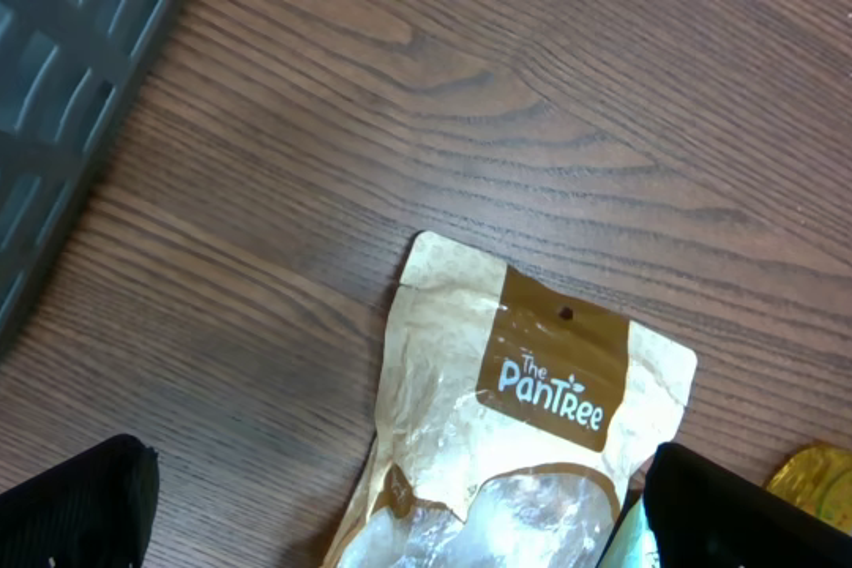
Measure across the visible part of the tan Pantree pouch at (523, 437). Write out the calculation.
Actual size: about 12.3 cm
Endpoints: (378, 399), (636, 467)
Size in pixels = sqrt((636 - 378)^2 + (467 - 399)^2) = 267 px
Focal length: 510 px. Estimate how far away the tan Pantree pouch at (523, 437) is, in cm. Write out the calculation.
Depth = focal length * actual size / size in pixels = 510 * 12.3 / 267 = 23.5 cm
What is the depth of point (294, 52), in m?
0.22
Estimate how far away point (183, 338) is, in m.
0.23
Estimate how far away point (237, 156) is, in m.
0.23
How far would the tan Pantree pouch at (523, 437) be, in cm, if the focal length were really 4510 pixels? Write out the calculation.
Depth = focal length * actual size / size in pixels = 4510 * 12.3 / 267 = 207.8 cm
